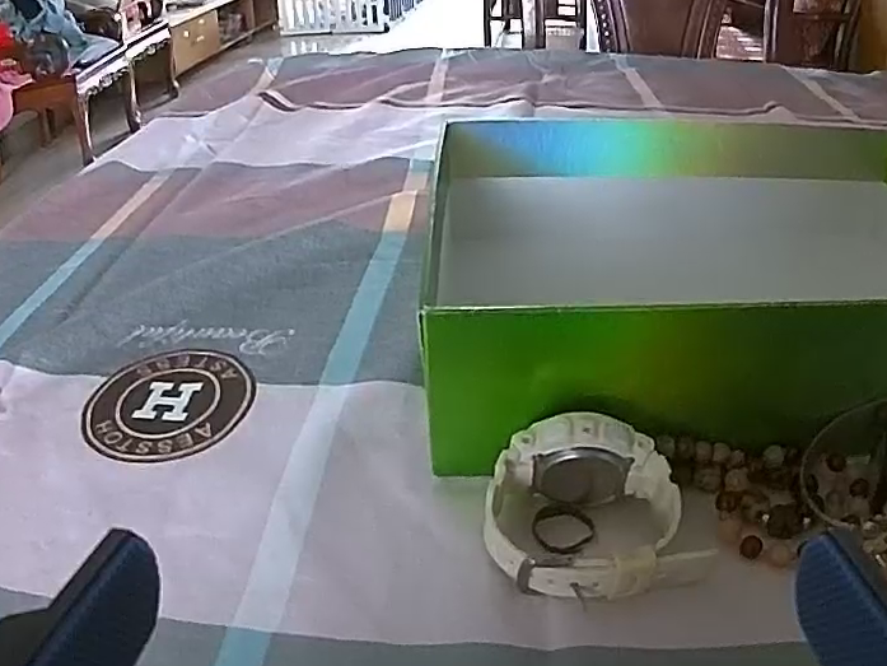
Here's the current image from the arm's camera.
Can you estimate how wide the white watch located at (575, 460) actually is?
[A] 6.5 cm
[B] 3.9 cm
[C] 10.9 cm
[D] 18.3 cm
[A]
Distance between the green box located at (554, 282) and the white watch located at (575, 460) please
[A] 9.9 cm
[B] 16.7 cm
[B]
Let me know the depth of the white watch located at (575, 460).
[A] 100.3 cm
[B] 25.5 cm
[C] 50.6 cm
[B]
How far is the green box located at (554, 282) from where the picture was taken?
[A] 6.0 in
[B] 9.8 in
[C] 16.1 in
[C]
